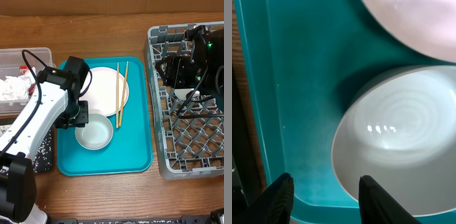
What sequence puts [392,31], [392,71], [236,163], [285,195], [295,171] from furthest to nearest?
1. [295,171]
2. [236,163]
3. [392,71]
4. [392,31]
5. [285,195]

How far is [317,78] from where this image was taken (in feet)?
0.52

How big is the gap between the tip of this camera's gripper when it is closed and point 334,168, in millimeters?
47

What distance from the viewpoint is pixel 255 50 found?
5.46 inches

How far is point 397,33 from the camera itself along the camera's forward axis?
0.12 meters

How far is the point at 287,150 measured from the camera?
19.0 cm

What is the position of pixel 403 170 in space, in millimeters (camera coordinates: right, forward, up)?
(54, 188, -53)

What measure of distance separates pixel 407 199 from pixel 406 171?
25 millimetres

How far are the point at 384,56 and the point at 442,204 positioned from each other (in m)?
0.12

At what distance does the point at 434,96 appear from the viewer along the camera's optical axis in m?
0.16

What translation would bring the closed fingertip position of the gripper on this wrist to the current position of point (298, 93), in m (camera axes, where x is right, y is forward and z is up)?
(-0.028, 0.069, 0.049)

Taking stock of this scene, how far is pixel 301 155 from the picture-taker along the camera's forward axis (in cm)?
19.3

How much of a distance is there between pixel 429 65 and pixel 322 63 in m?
0.08

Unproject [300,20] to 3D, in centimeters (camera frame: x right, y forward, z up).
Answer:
(-3.1, 13.9, 6.4)

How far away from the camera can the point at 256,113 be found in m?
0.16

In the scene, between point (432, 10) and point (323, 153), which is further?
point (323, 153)

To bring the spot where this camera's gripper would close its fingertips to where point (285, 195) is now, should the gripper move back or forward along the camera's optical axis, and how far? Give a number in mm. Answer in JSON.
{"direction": "back", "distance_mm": 18}

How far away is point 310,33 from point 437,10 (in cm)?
8.4

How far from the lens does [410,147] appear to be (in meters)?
0.19

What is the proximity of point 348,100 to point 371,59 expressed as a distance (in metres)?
0.04

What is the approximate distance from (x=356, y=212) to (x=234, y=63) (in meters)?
0.19

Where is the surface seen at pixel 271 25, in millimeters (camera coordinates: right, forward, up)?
(-52, 140, 62)

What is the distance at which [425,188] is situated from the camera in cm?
17.4

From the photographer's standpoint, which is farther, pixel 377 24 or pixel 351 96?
pixel 351 96

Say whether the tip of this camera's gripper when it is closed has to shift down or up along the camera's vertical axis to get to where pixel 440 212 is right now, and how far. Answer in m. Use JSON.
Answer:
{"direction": "down", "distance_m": 0.042}

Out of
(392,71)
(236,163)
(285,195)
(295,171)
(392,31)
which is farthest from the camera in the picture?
(295,171)

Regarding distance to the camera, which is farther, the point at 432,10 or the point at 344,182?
the point at 344,182
